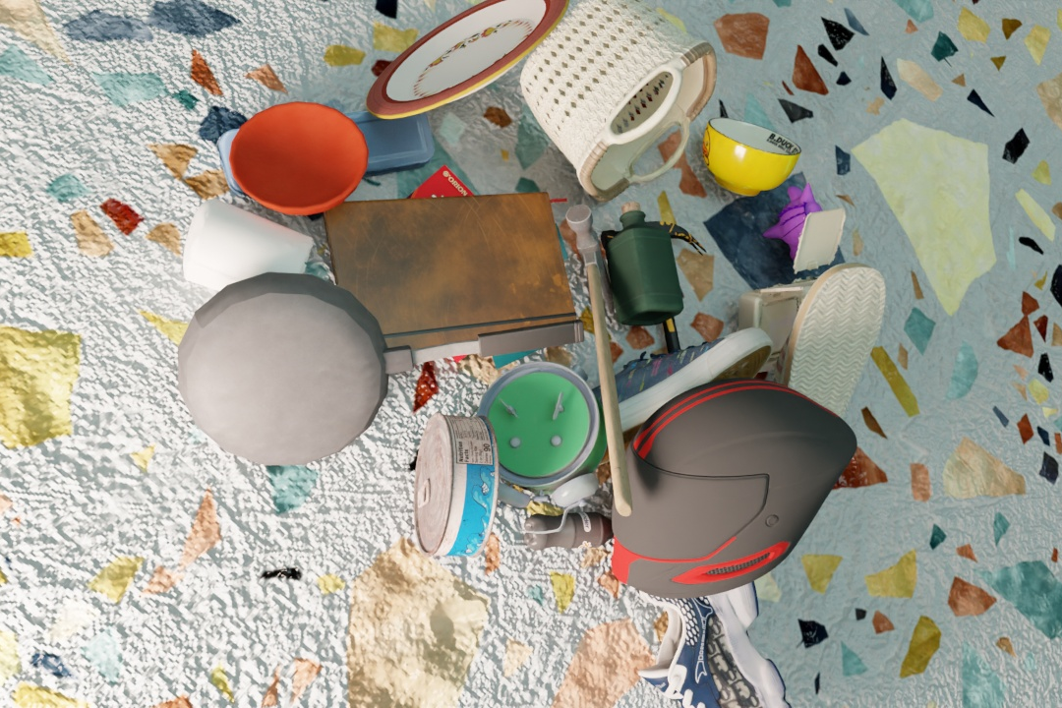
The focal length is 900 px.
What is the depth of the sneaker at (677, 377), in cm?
95.4
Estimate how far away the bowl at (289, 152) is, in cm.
83.9
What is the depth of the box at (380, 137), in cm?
90.8
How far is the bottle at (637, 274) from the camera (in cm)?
97.6
